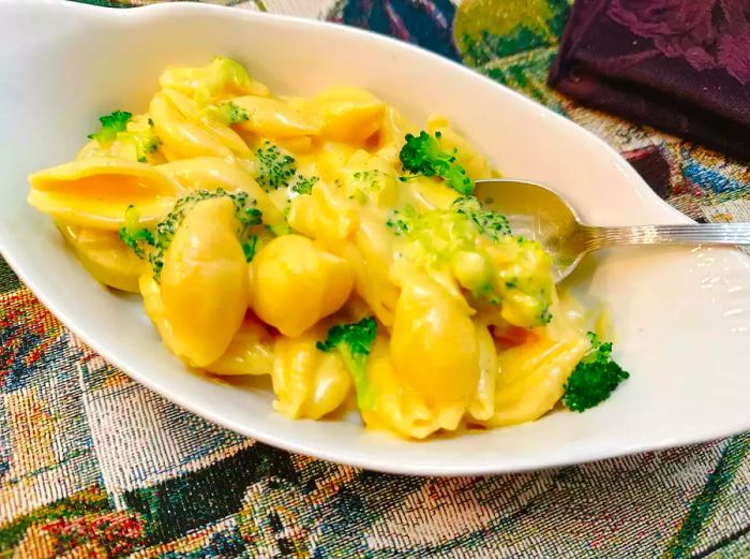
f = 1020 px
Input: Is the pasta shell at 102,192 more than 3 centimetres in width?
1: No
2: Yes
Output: 1
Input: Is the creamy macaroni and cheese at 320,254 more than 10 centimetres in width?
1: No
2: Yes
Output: 1
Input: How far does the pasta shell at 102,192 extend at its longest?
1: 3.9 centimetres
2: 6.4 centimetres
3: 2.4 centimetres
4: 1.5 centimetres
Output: 1
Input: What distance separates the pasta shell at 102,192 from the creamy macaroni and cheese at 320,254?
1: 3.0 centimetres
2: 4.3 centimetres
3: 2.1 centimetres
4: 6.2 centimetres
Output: 4
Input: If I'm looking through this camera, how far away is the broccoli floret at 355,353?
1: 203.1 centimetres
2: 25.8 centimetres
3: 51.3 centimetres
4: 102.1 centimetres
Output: 2
